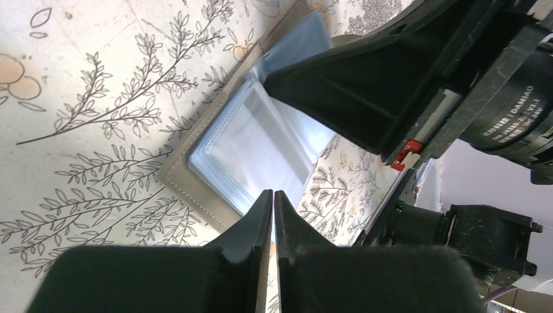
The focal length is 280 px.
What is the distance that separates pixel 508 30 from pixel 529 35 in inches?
0.50

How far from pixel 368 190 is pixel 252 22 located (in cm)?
24.5

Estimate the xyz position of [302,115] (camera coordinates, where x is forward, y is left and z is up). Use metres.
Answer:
(0.204, -0.018, 0.032)

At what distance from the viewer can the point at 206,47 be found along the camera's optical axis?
14.8cm

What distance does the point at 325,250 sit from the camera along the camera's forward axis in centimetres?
3.3

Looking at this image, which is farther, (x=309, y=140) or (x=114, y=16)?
(x=309, y=140)

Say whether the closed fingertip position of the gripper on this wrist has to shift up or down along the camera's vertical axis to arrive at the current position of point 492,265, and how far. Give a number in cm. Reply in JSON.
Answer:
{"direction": "down", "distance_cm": 9.2}

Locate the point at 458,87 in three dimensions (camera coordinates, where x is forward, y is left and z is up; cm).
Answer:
(13.4, -8.7, 3.5)

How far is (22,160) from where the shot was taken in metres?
0.099

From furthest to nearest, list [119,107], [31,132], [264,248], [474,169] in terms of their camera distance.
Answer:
1. [474,169]
2. [119,107]
3. [31,132]
4. [264,248]

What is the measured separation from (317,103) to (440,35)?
2.75 inches

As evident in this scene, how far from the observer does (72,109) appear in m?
0.108

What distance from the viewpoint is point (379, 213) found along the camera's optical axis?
378 mm

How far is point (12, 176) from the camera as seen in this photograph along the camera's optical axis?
0.098 metres

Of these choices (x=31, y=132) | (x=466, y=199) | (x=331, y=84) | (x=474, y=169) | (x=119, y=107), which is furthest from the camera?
(x=466, y=199)

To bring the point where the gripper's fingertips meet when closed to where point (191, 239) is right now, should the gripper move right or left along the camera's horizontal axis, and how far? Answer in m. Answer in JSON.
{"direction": "left", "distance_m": 0.047}

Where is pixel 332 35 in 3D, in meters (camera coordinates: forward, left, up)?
(0.235, -0.046, 0.104)

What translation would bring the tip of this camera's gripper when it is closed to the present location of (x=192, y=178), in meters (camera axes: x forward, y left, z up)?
(0.004, 0.044, 0.008)

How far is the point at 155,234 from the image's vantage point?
142mm

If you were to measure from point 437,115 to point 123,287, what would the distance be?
14.8 cm

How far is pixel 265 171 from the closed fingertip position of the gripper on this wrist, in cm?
3.3

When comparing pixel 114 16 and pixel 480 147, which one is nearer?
pixel 114 16

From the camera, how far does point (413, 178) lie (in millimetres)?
448

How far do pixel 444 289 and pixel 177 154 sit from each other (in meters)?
0.135

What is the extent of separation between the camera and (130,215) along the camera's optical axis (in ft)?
0.429

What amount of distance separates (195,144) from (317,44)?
113mm

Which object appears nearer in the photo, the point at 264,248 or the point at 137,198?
the point at 264,248
